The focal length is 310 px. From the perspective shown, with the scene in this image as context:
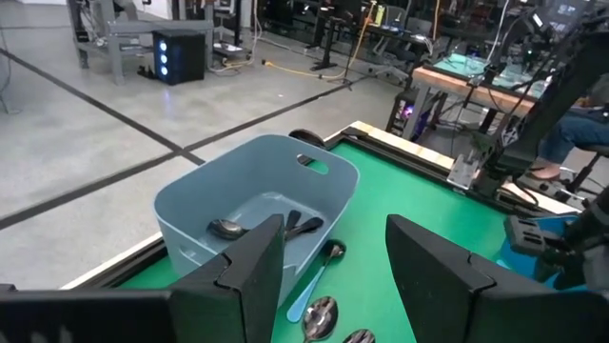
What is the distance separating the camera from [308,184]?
540 millimetres

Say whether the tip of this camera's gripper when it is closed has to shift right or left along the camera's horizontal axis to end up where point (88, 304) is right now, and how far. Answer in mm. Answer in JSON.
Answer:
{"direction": "left", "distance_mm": 36}

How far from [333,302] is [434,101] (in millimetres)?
2523

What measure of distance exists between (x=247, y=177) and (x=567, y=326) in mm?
498

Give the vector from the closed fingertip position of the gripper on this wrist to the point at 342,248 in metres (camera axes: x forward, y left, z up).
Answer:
(0.372, -0.044, -0.096)

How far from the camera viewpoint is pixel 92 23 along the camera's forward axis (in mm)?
2765

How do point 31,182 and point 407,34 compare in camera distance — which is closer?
point 31,182

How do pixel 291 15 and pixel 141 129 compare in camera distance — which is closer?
pixel 141 129

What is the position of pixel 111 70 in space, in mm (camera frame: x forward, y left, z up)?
(2864, 1838, 978)

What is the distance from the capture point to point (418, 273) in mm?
82

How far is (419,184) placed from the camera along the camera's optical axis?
70.9 centimetres

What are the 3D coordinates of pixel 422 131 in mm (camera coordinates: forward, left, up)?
(2591, -963, 357)

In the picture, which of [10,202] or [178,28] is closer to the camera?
[10,202]

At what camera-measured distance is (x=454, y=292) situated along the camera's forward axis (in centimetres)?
6.6

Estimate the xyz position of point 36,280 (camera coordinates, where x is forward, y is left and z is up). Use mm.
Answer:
(1193, 1060, -415)

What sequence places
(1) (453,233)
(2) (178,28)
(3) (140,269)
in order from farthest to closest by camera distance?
(2) (178,28), (1) (453,233), (3) (140,269)

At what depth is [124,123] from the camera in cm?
229.6

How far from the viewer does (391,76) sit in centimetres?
466.3

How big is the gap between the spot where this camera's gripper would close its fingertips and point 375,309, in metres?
0.353

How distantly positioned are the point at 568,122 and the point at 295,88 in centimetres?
259.7

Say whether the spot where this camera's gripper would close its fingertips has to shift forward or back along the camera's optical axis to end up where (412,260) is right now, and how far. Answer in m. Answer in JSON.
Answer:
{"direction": "back", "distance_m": 0.025}

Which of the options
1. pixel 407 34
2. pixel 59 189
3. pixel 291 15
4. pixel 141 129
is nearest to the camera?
pixel 59 189

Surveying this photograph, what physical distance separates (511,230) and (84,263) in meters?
1.527

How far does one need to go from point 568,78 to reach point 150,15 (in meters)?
3.744

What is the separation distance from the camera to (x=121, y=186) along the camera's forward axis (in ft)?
5.653

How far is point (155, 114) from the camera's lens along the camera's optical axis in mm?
2502

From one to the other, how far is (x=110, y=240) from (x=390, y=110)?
10.018 ft
